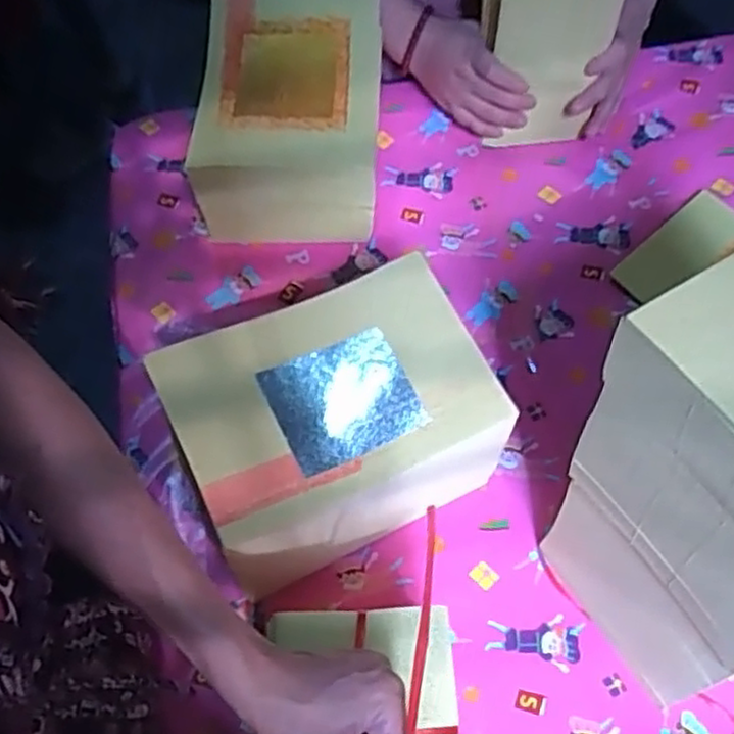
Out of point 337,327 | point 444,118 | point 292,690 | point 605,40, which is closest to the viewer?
point 292,690

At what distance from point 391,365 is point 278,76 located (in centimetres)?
31.2

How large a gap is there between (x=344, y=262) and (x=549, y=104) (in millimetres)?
266

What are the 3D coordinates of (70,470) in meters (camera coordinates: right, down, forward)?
(-0.149, 0.053, 0.373)

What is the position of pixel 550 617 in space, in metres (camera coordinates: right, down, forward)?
(0.151, 0.205, 0.587)

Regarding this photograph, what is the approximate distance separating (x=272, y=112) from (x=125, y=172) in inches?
9.28

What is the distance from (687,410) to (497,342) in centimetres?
37.9

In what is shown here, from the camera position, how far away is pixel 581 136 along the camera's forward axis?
836 millimetres

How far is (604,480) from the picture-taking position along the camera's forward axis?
17.88 inches

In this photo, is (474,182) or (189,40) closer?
(474,182)

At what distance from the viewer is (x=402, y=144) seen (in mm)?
859

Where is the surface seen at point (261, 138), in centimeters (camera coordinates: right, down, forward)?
(-9.1, -19.2, 68.8)

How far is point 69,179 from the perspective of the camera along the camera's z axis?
1.943 m

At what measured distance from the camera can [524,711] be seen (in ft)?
1.815

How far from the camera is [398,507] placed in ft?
1.906

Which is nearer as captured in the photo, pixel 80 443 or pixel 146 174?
pixel 80 443

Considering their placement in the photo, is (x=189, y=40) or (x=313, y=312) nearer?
(x=313, y=312)

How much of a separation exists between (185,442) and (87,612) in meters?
0.136

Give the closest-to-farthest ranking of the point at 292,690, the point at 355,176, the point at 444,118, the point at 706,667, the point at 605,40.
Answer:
the point at 292,690, the point at 706,667, the point at 355,176, the point at 605,40, the point at 444,118

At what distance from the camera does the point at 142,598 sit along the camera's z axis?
37.8 cm

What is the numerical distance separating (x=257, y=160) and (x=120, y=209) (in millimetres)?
229

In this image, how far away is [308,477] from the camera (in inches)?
20.33

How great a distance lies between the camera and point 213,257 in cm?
78.9
